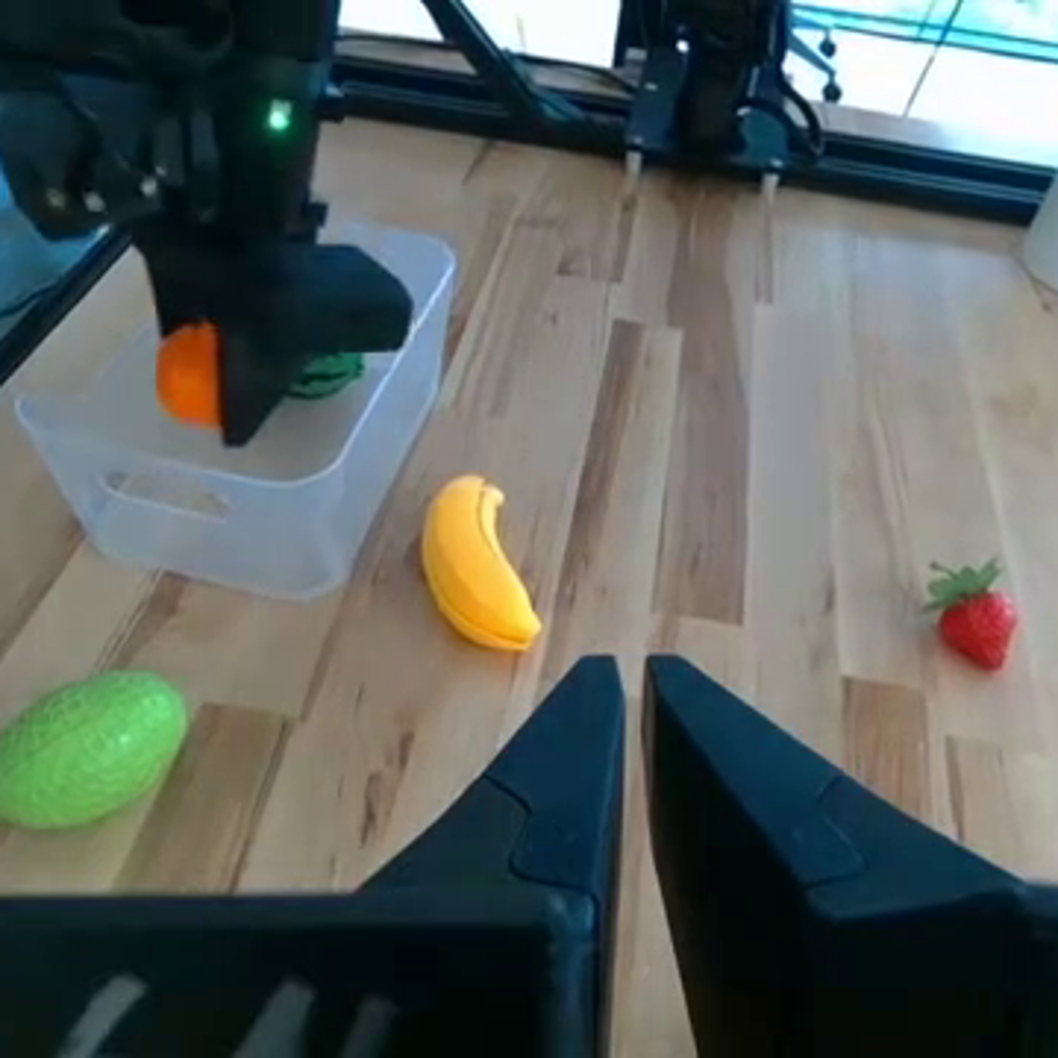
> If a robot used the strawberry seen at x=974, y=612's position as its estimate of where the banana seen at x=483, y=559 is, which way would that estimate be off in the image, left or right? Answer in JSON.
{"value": "right"}
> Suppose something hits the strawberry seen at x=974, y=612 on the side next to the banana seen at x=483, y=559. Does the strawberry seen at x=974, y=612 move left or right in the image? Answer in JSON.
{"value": "right"}
